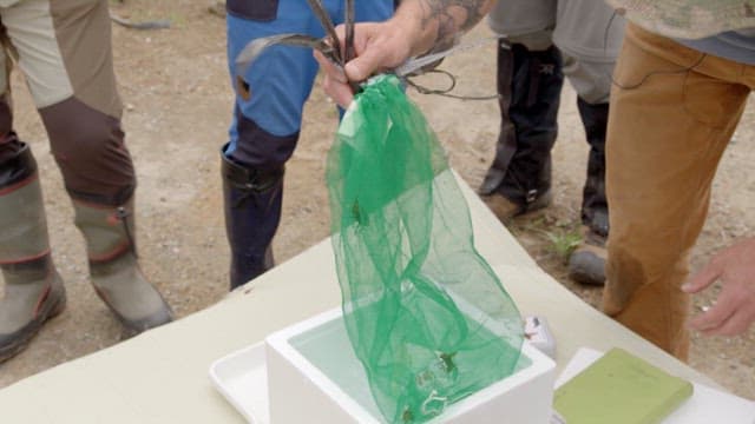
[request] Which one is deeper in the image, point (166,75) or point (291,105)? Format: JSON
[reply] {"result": "point (166,75)"}
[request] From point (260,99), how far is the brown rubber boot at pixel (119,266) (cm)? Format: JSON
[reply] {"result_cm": 67}
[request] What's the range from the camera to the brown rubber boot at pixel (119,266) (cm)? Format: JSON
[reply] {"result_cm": 357}
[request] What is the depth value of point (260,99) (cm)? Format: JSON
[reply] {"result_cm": 316}
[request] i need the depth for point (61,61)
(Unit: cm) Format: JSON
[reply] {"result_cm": 323}
